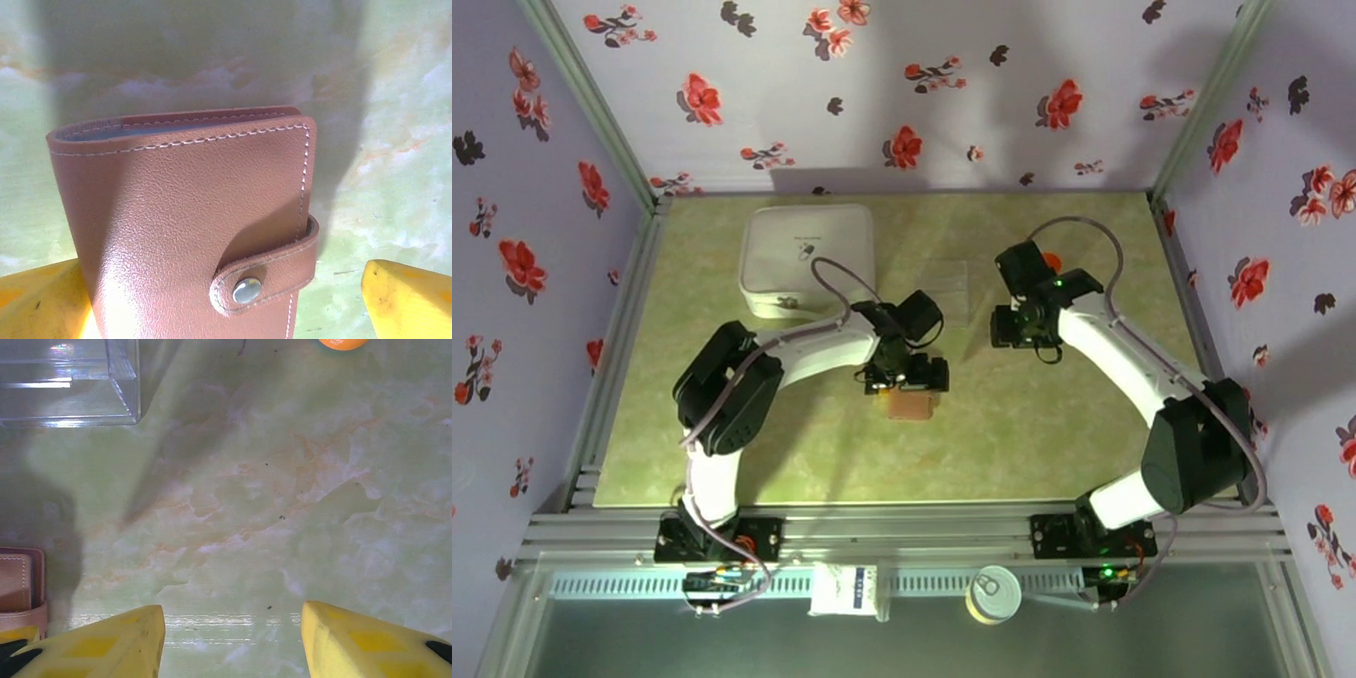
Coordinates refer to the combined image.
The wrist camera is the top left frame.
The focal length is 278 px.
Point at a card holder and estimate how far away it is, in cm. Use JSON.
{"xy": [191, 219], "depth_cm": 7.7}
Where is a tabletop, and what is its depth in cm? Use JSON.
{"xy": [395, 141], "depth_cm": 11.4}
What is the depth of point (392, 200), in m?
0.12
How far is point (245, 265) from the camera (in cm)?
8.6
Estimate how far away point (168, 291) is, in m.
0.08
